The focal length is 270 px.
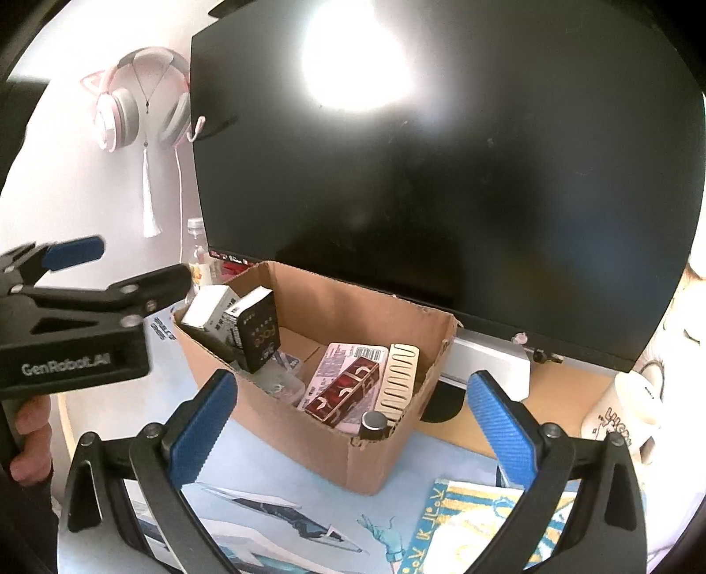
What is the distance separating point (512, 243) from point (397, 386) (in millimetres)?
161

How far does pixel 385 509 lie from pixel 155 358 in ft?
1.110

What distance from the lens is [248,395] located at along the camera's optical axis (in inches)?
6.80

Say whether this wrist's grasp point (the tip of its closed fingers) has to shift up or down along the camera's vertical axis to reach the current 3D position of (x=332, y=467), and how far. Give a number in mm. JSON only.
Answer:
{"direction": "down", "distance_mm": 86}

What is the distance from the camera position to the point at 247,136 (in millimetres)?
255

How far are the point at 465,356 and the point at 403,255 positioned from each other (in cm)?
13.3

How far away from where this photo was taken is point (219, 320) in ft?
0.742

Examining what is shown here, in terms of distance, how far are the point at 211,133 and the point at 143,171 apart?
0.528ft

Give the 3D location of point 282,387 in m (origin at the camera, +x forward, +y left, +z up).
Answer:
(0.221, 0.060, -0.081)

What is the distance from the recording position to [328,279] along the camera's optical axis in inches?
11.53

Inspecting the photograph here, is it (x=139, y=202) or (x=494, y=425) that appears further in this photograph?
(x=139, y=202)

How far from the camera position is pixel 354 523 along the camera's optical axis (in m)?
0.161

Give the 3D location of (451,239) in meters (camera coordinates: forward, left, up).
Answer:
(0.223, -0.087, 0.047)

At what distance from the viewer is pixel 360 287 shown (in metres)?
0.278

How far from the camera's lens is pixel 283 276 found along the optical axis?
0.326 metres

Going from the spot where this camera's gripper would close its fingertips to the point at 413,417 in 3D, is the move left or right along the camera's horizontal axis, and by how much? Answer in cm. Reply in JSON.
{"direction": "right", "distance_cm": 4.4}

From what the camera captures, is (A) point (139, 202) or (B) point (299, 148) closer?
(B) point (299, 148)

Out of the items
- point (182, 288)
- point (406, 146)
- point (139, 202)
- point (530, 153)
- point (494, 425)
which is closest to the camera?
point (494, 425)

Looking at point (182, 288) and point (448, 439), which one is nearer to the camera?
point (182, 288)

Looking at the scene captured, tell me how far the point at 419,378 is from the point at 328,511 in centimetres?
16.9

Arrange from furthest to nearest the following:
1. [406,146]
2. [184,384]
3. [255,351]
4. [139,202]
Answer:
[139,202] > [184,384] > [255,351] > [406,146]

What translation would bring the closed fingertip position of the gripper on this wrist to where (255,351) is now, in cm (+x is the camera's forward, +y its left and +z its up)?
(9.1, 8.3, -1.3)

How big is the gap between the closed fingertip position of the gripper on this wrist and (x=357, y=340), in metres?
0.183

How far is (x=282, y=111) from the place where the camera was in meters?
0.224

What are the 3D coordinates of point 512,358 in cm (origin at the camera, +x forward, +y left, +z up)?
(25.1, -17.3, -6.9)

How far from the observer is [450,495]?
17.9cm

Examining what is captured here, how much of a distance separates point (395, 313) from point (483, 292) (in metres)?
0.089
